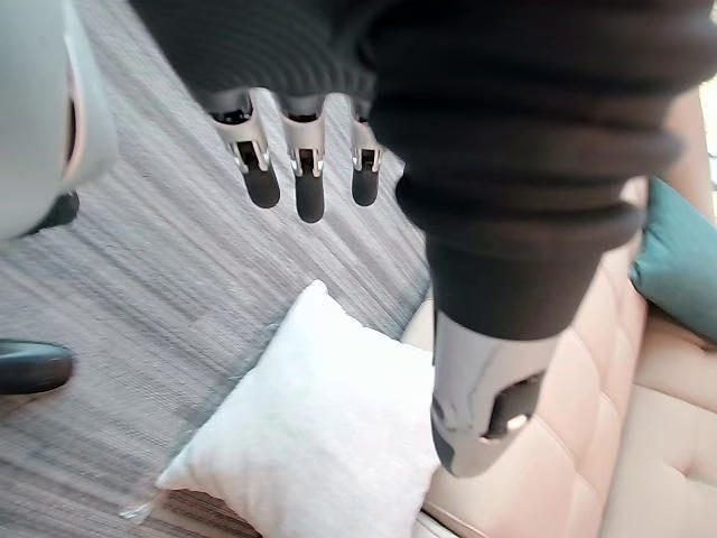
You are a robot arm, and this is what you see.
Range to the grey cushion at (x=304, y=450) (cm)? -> The grey cushion at (x=304, y=450) sits about 47.9 cm away.
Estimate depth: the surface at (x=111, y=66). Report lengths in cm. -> Its depth is about 50.3 cm.
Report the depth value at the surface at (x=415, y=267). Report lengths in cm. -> Looks like 93.3 cm.
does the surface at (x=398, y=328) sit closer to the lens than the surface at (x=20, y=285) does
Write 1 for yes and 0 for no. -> 0
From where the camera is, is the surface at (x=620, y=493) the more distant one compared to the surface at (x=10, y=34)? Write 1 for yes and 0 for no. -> 1
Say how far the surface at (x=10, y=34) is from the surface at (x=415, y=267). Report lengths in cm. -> The distance is about 84.5 cm.
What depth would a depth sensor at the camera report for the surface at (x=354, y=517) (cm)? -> Looks like 44.2 cm.
